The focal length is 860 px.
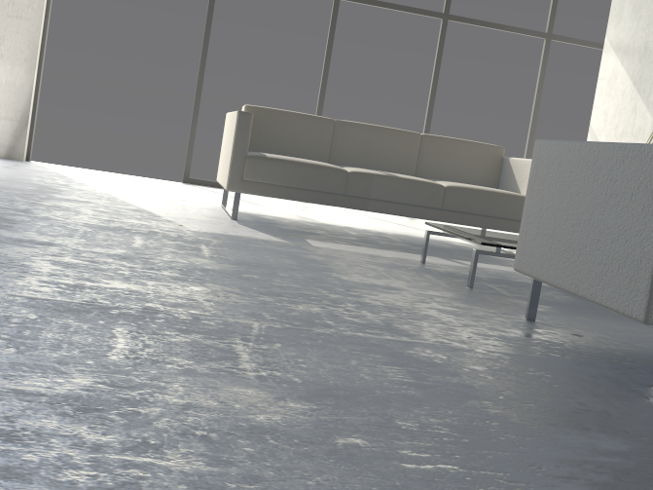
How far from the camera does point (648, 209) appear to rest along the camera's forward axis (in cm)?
215

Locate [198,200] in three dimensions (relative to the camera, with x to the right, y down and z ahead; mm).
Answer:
(-844, -294, 5645)

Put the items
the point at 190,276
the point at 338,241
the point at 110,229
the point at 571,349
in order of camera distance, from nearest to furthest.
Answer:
the point at 571,349 → the point at 190,276 → the point at 110,229 → the point at 338,241

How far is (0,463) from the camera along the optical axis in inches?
42.8

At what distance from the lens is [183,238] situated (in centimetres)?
358

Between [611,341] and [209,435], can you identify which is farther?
[611,341]

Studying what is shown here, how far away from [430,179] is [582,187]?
9.24ft

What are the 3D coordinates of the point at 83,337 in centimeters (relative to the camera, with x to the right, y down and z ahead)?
(-49, 19, 175)

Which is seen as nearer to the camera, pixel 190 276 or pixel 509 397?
pixel 509 397

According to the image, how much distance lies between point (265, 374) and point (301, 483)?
53 cm

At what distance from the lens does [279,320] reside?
2.23m

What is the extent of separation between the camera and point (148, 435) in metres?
1.27

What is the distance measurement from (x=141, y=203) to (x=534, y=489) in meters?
3.81

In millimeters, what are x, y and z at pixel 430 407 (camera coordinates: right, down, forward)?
(197, 308, 1655)

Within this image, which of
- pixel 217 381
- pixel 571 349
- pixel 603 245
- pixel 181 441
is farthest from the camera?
pixel 571 349

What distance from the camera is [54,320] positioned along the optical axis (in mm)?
1848

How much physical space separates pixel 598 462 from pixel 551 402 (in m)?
0.35

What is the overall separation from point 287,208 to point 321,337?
13.3ft

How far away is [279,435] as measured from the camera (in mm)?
1359

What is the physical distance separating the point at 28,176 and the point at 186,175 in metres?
1.89

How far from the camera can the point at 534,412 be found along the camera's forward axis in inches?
68.6

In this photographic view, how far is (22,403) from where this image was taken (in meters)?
1.31

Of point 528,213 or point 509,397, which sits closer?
point 509,397
